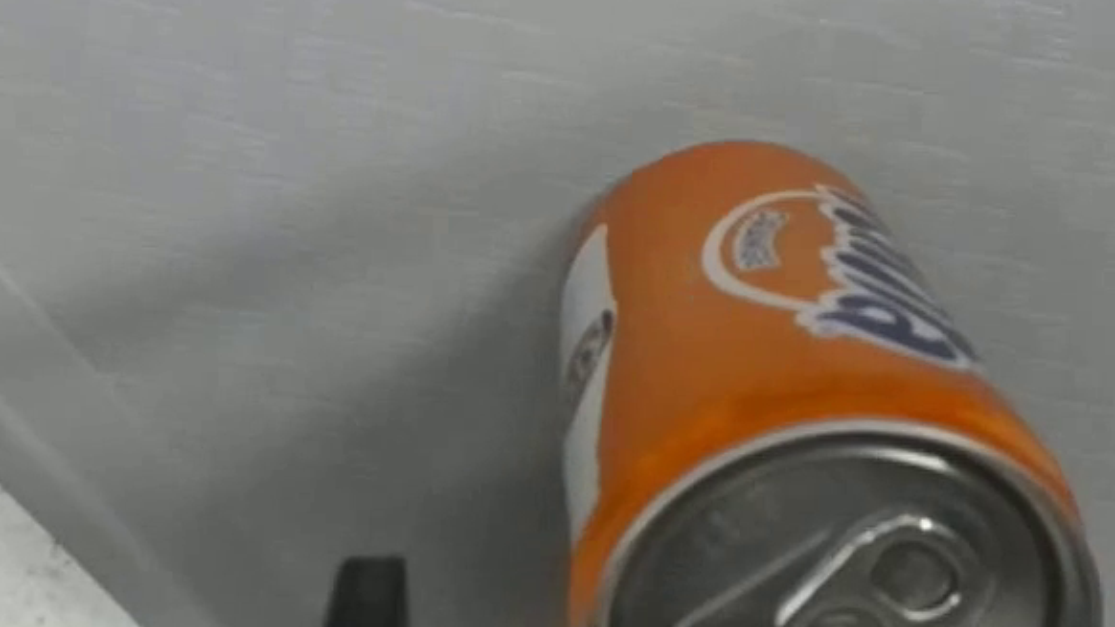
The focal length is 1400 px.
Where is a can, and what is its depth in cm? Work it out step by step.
Pixel: (828, 547)
Edges: (569, 587), (998, 396)
Size in pixels = √((998 − 569)² + (587 − 396)²) = 470 px
Physical size ≈ 4.8 cm
Depth = focal length × physical size ÷ size in pixels = 1400 × 4.8 ÷ 470 = 14.3 cm
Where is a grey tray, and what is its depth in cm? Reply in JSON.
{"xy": [165, 68], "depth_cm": 22.4}
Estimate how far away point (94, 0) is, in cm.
21.9
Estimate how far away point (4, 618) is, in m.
0.275
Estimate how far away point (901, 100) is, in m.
0.224
